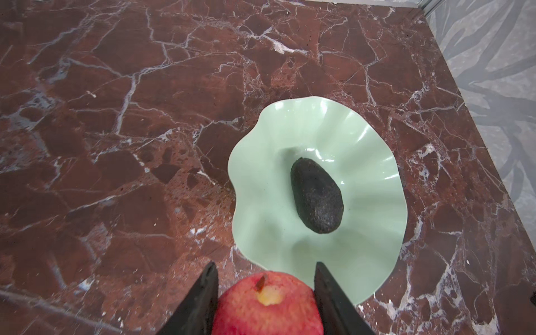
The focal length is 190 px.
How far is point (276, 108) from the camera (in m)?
0.23
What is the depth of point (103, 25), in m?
0.26
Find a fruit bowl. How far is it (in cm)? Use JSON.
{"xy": [311, 127], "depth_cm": 26.1}
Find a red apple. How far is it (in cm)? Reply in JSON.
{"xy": [268, 305], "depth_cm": 7.5}
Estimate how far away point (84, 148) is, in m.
0.22
